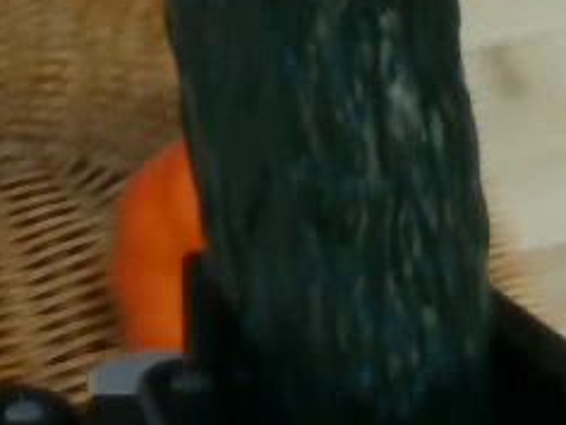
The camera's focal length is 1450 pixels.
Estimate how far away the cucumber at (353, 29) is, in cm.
14.8
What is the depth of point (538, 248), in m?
0.426
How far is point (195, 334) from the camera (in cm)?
15.2
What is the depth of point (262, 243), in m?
0.148
